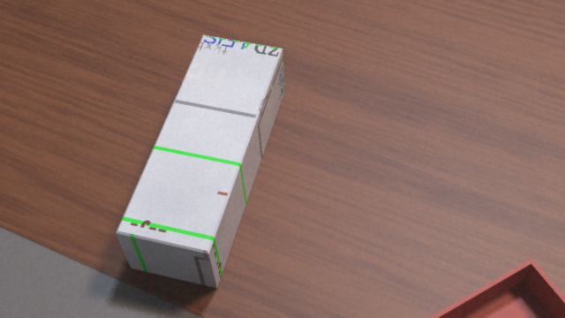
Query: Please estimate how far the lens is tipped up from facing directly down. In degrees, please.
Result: 35
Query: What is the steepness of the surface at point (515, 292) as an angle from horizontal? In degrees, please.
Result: 1
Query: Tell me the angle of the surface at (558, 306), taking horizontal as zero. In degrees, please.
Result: 90
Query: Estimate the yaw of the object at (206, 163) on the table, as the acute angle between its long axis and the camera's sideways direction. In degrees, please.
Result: 75
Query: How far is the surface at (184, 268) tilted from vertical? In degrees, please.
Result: 0
